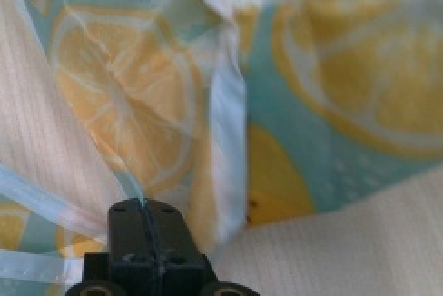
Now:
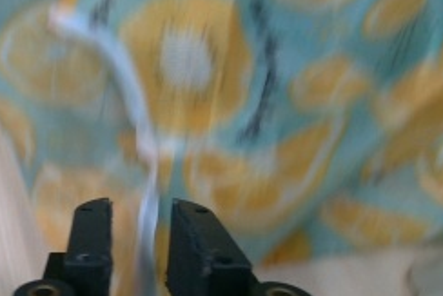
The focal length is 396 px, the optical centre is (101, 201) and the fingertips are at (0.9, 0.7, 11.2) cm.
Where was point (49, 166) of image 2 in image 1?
[73, 5]
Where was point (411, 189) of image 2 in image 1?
out of view
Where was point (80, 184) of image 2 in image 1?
[118, 29]
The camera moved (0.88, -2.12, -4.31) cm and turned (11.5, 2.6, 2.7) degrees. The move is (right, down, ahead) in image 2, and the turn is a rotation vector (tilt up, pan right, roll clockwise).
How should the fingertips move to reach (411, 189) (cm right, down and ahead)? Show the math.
In image 1: out of view, so can't triangulate
Estimated depth ≈ 17.0 cm
Right of the camera ≈ 13.5 cm
Down from the camera ≈ -0.5 cm
From the fingertips = (right, down, depth) - fingertips = (13.5, -0.5, 17.0) - (0.9, 0.7, 11.2) = (12.6, -1.2, 5.8) cm
Between the fingers? no
